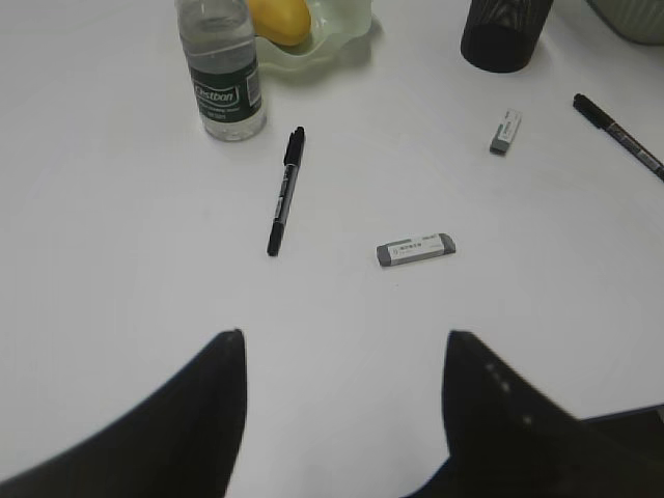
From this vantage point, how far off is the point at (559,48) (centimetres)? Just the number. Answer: 59.4
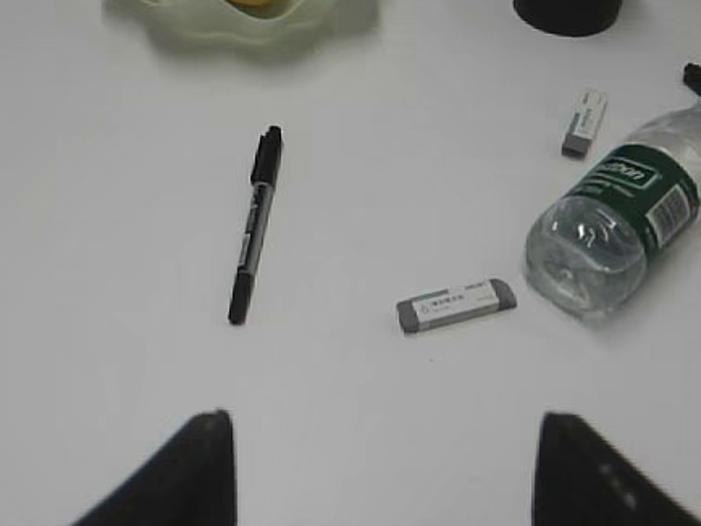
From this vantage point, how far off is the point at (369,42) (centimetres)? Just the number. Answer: 56.2
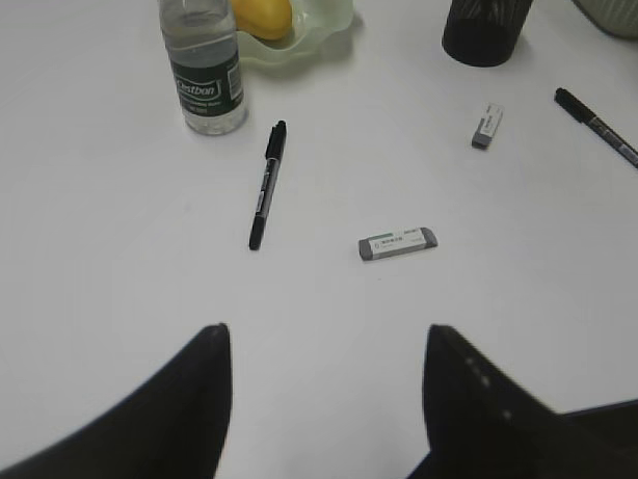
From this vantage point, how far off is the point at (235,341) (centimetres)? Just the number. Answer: 36.0
